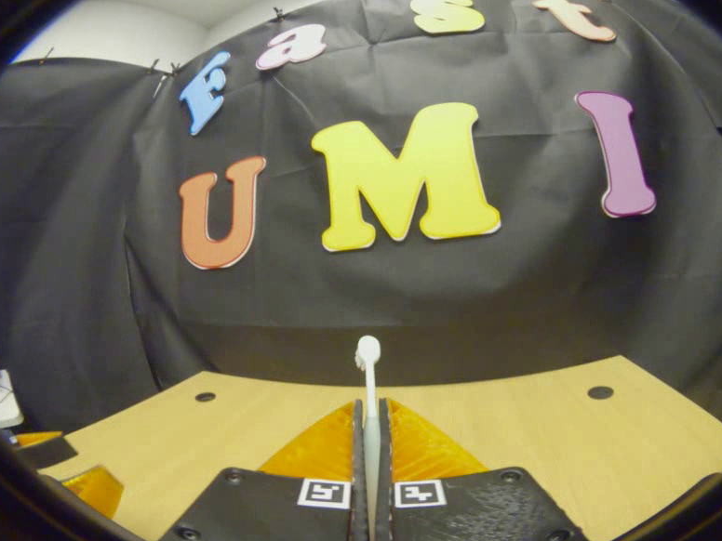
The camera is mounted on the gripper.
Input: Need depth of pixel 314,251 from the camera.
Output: 65.3cm
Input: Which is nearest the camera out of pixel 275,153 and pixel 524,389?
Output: pixel 524,389
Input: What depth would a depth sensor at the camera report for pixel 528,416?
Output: 40.4cm
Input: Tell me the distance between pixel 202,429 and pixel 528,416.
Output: 62.4cm
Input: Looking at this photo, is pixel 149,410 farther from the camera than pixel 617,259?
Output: yep
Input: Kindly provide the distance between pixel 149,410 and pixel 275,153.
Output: 80.9cm
